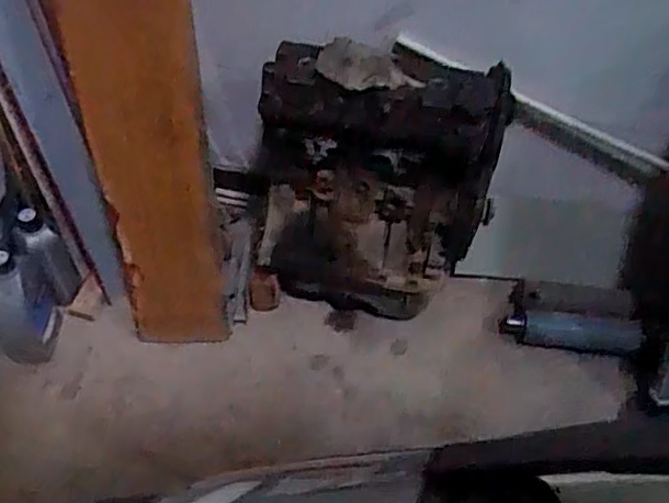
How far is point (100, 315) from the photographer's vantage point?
1.307 m

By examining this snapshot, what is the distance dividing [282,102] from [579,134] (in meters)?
0.581

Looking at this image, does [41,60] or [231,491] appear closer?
[231,491]

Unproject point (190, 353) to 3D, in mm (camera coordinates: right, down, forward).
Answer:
(-291, 205, 1304)

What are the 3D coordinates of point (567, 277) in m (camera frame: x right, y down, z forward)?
(0.510, 0.056, 1.416)

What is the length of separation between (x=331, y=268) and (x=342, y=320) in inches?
5.26

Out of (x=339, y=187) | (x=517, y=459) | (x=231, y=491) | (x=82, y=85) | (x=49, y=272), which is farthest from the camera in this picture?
(x=49, y=272)

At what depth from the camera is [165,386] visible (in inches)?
50.19

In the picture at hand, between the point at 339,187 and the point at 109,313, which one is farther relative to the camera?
the point at 109,313

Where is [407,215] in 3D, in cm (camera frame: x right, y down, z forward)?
(13.2, -6.4, 116.6)

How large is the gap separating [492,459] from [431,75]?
804 millimetres

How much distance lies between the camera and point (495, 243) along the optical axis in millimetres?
1400

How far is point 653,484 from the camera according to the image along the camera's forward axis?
0.362m

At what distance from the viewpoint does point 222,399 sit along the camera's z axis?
128.0 centimetres

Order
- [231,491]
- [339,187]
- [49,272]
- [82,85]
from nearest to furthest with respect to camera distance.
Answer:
1. [231,491]
2. [82,85]
3. [339,187]
4. [49,272]

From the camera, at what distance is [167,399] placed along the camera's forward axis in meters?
1.263

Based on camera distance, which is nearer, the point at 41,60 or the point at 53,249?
the point at 41,60

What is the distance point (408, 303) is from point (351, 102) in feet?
1.482

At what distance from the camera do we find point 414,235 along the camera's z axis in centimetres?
118.7

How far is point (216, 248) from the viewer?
3.987ft

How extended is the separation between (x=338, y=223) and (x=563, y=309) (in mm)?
524

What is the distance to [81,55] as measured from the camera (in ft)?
3.258

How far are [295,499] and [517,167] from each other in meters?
1.008
